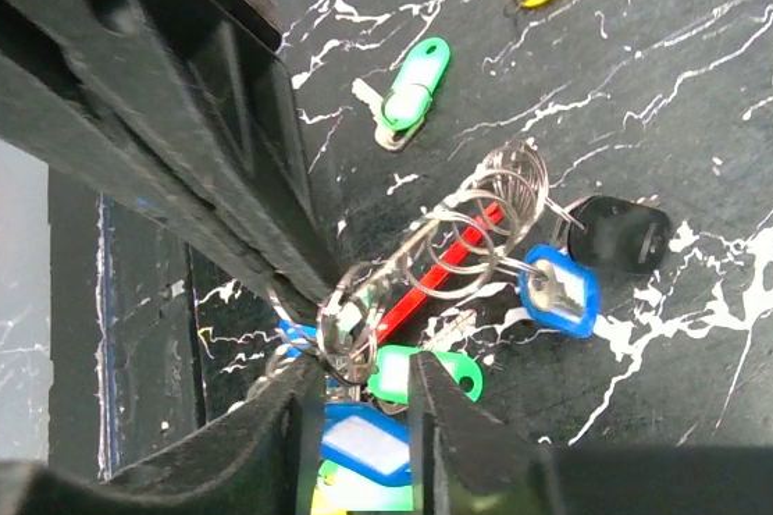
Q1. Which direction in the image, down or up, should the green tag at pixel [428, 59] be moved toward the blue tag at pixel [559, 295]?
A1. down

Q2. Tell me whether the green tag at pixel [428, 59] is left or right of the blue tag at pixel [559, 295] in the image.
A2. left

Q3. Does sliding the green tag at pixel [428, 59] across to the blue tag at pixel [559, 295] bring it closer to the camera or take it farther from the camera?
A3. closer

